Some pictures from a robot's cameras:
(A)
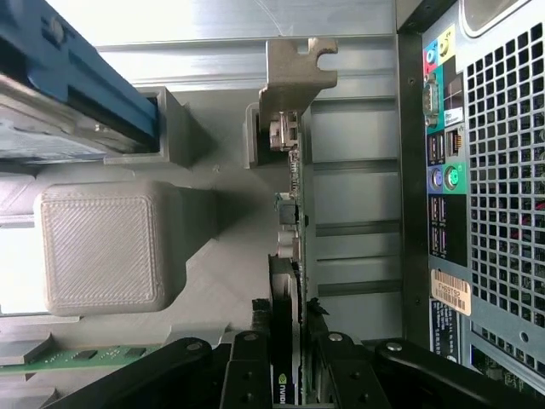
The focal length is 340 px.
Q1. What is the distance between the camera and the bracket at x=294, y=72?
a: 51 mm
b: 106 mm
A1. b

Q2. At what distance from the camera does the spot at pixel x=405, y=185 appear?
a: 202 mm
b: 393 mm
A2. a

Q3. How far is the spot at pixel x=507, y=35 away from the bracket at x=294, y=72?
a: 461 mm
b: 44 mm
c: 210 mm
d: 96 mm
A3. d

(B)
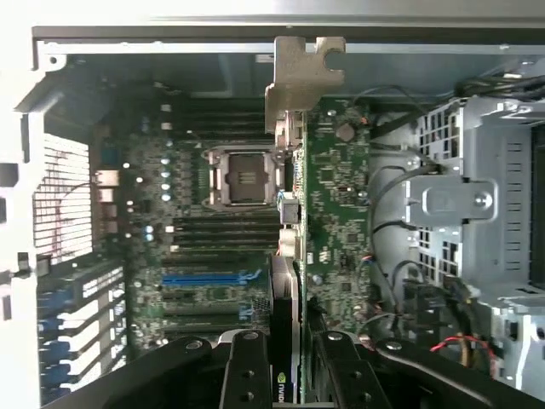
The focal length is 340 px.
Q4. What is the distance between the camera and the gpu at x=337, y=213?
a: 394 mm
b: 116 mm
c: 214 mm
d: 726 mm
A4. a

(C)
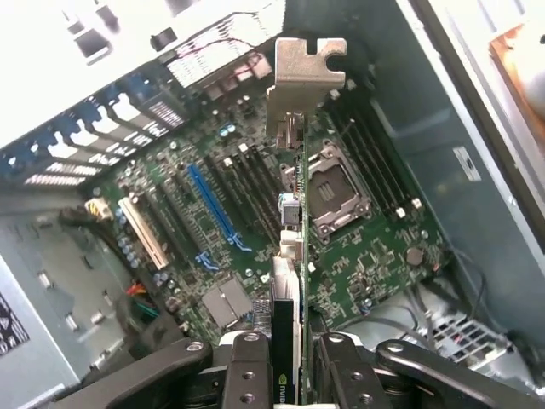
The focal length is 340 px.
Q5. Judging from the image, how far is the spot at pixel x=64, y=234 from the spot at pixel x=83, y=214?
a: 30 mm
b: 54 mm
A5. a

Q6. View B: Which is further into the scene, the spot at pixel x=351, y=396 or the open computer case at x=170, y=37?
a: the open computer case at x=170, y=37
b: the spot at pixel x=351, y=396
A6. a

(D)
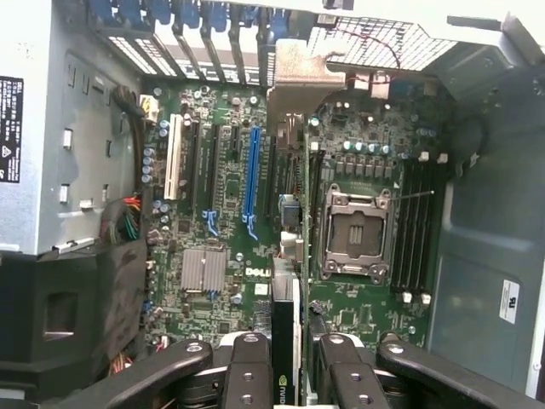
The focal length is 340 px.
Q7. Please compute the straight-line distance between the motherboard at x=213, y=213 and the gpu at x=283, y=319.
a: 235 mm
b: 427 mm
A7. a

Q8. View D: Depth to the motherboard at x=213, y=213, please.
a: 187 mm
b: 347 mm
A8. b

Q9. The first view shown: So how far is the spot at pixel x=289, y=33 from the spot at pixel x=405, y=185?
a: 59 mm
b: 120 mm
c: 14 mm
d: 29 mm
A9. b

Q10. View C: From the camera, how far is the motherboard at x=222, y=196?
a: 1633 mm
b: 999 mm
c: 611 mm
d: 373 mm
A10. d

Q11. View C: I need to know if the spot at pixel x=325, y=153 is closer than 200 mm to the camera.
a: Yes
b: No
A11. b

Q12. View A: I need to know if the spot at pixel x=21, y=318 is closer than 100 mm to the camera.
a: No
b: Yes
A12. a

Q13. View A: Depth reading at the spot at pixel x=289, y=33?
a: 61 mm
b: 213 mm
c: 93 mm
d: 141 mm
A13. b

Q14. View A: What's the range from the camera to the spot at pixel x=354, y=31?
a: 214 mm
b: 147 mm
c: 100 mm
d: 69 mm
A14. a

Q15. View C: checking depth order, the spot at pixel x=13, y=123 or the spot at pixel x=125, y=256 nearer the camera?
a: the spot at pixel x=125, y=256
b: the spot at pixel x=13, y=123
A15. b

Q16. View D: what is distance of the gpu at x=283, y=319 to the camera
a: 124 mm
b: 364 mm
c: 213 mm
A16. a

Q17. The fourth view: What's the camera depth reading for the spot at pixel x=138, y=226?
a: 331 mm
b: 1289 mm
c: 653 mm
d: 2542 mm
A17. a

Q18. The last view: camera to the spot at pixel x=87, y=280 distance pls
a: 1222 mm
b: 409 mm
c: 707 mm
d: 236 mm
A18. d

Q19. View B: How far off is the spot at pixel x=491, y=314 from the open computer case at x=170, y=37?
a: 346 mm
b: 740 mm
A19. a

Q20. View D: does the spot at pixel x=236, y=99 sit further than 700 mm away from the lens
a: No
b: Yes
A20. a

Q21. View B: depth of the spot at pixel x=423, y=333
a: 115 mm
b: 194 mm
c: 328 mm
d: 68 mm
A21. c

